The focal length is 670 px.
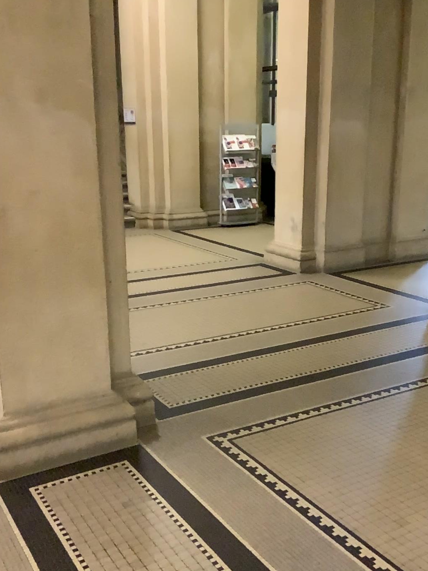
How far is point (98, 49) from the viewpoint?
321cm

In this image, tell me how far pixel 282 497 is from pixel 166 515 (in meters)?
0.52

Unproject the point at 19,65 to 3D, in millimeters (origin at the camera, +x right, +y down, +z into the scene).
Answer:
(-823, -932, 2888)

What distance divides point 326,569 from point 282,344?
8.37 feet

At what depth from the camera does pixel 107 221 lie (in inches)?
134

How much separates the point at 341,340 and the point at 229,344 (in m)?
0.85

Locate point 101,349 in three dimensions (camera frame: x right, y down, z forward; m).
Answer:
(-0.57, 0.33, 3.40)

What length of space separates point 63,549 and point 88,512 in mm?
253

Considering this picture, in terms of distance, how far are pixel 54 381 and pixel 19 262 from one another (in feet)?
2.04

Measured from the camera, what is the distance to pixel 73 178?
315 centimetres

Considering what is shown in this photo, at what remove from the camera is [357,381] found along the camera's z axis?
4.23m

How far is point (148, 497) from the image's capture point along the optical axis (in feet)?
9.62

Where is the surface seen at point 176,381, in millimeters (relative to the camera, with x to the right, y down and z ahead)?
(-241, 615, 4265)

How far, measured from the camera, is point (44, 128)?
9.86ft

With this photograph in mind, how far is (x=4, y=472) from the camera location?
3128 millimetres

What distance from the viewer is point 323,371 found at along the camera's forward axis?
14.4 feet

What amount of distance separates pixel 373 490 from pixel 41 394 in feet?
5.35

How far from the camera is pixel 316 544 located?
8.45ft
